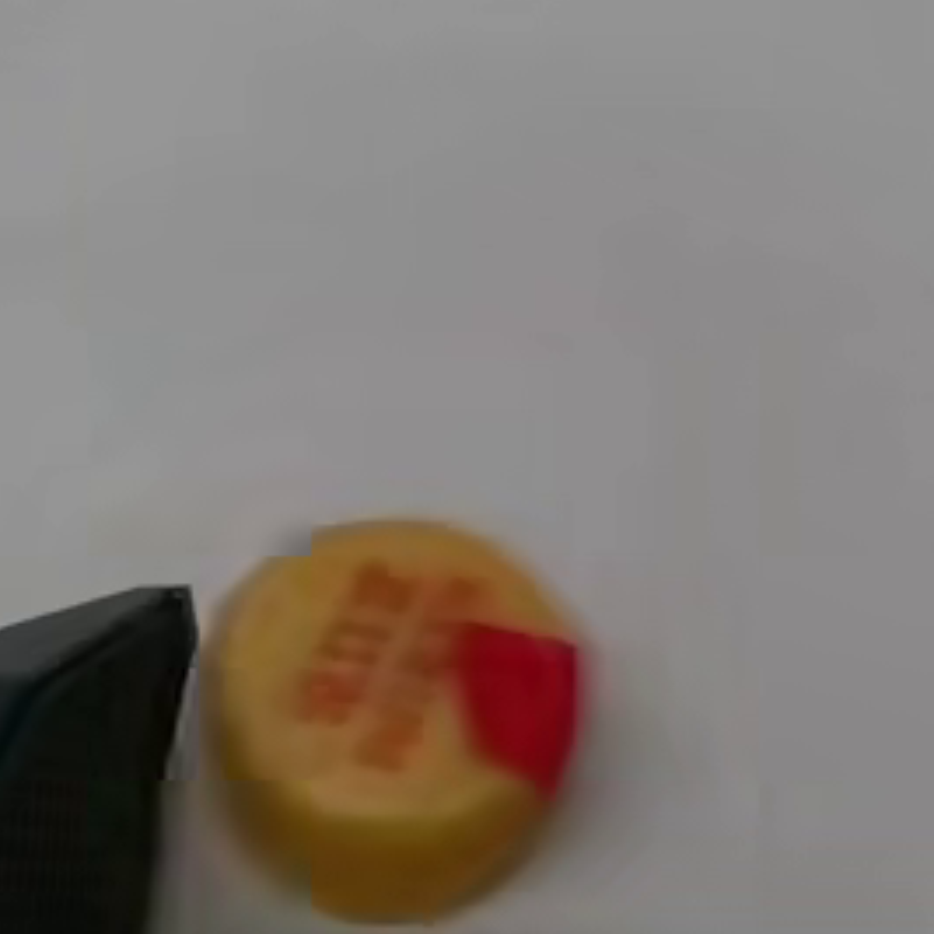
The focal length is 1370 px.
Query: How wide does the hand have to open to take the cap?
(a) 5.5 centimetres (b) 2.7 centimetres
Result: b
